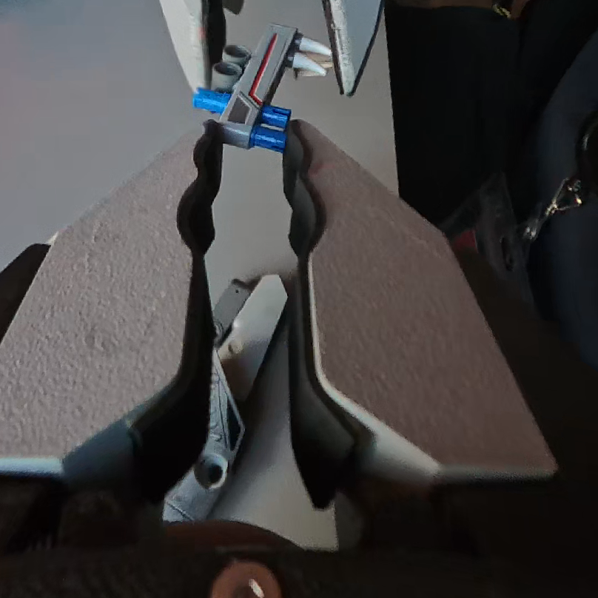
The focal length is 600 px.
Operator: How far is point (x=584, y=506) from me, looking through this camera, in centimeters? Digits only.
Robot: 6.8
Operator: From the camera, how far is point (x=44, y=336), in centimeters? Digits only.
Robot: 7.9
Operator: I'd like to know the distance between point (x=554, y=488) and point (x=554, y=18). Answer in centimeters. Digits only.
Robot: 32.3
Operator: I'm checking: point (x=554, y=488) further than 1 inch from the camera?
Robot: yes
